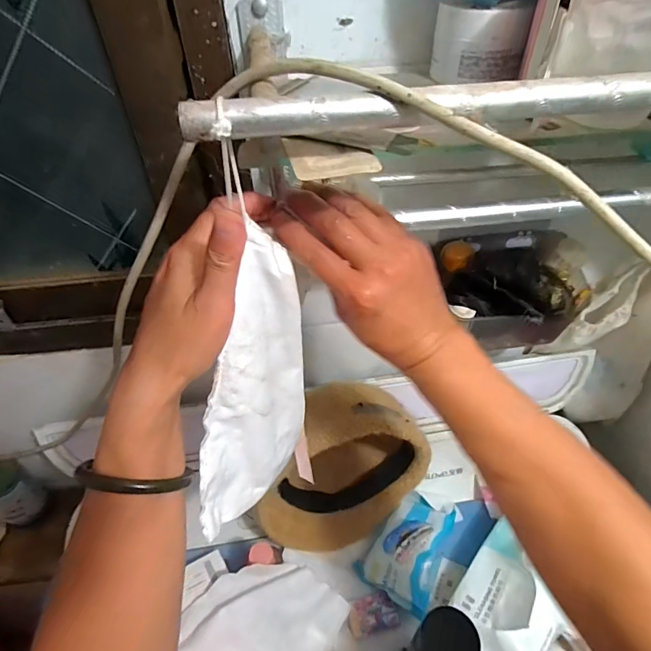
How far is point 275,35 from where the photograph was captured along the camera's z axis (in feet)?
1.089

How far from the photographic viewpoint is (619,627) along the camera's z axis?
0.208 m

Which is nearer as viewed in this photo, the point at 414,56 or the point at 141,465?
the point at 141,465

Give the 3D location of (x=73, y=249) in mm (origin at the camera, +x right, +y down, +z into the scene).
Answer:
(-287, -87, 474)

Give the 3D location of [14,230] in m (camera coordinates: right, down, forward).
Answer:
(-0.337, -0.103, 0.450)

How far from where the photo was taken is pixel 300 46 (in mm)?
350

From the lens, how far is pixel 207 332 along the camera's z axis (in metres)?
0.240

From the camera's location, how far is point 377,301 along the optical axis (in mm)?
274

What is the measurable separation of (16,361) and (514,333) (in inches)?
25.18

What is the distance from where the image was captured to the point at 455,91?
0.217 metres

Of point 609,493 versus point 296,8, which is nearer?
point 609,493

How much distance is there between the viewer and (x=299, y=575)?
1.649 feet

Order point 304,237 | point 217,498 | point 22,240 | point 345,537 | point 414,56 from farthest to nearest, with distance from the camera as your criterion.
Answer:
point 345,537 > point 22,240 > point 414,56 > point 217,498 > point 304,237

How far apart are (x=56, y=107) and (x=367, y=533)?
615 mm

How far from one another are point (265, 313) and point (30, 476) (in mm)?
588

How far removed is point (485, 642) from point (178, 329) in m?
0.500

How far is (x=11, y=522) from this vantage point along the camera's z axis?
664mm

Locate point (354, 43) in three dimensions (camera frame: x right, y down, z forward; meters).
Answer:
(0.025, -0.240, 0.354)

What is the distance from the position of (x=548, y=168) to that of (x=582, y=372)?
1.862ft

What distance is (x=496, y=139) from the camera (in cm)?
20.4

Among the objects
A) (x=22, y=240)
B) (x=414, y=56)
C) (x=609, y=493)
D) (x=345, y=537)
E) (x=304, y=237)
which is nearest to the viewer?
(x=609, y=493)

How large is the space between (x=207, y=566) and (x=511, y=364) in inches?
20.91

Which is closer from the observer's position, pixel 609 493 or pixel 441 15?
pixel 609 493
